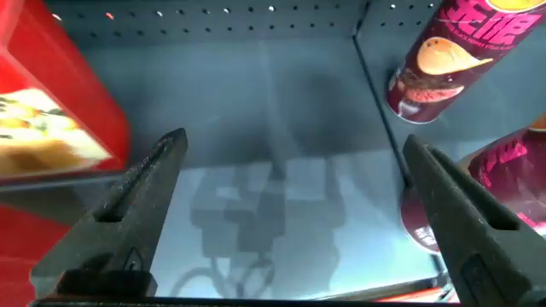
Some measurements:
Query: Check whether the surface at (347,190) lies at a greater depth than the surface at (214,281).
Result: yes
Query: Check whether the surface at (463,212) lies at a greater depth than the surface at (246,98).
Result: no
Query: Check whether the surface at (437,217) lies at a greater depth than the surface at (52,178).
Result: no
Query: Give the depth of the surface at (49,104) relative to the camera. (in centimeters) No need to be exact. Reply in plain English.
Result: About 16 centimeters from the camera.
Query: Please estimate how far the surface at (214,281) lies from the surface at (437,217). (in centimeters) No need to be exact. Reply in plain English.
Result: Straight line: 19 centimeters.
